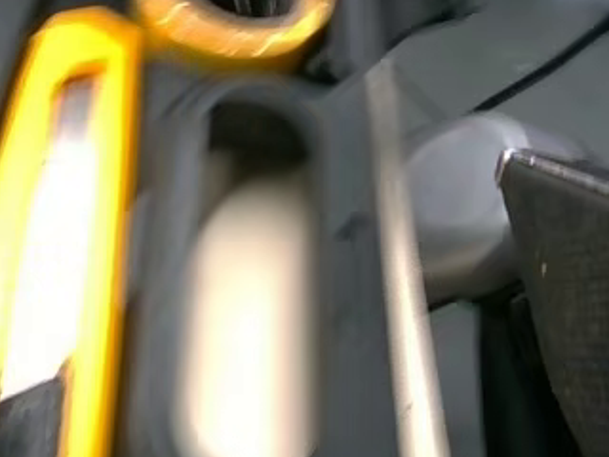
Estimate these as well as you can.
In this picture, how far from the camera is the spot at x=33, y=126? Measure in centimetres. ~17.2 centimetres
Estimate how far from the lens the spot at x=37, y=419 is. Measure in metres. ~0.133 metres
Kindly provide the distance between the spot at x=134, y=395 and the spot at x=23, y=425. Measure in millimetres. ~22 millimetres
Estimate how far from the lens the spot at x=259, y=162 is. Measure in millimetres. ~194 millimetres
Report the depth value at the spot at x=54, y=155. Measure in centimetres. ~17.2 centimetres
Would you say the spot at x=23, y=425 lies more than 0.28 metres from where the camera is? nope
